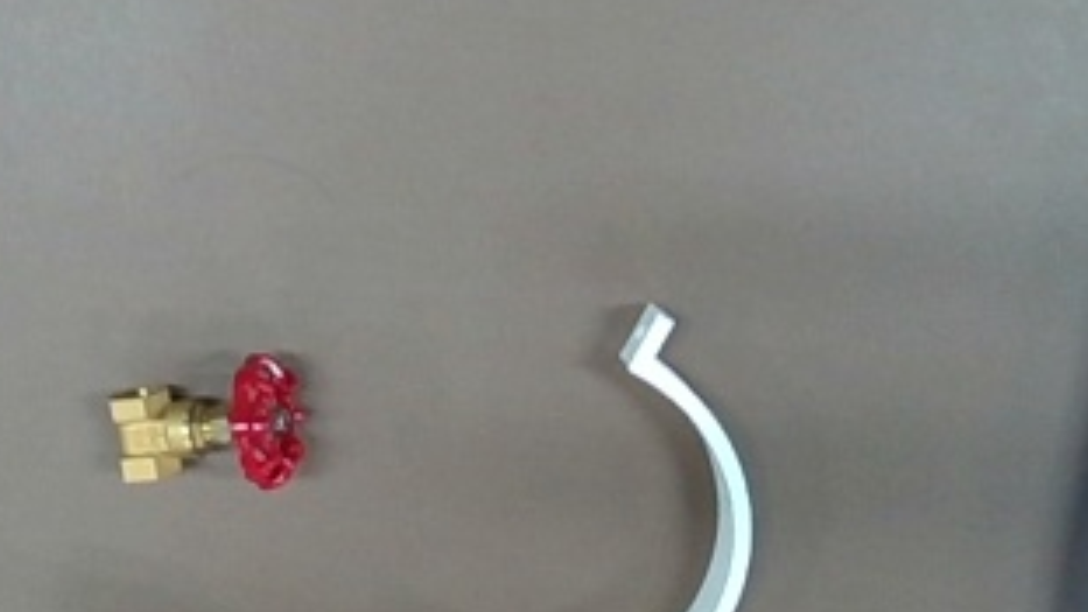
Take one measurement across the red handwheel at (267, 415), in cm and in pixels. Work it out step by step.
Actual span ≈ 5.0 cm
Opposite edges: (267, 354), (267, 487)
Span in pixels = 487 - 354 = 133 px
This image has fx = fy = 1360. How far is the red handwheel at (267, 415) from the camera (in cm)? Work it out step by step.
Depth = focal length × actual span / span in pixels = 1360 × 5.0 / 133 = 51.1 cm
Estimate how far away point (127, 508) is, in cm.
55.7
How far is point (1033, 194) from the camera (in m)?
0.546
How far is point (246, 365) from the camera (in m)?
0.517
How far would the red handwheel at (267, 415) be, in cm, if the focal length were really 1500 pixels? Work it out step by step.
Depth = focal length × actual span / span in pixels = 1500 × 5.0 / 133 = 56.4 cm
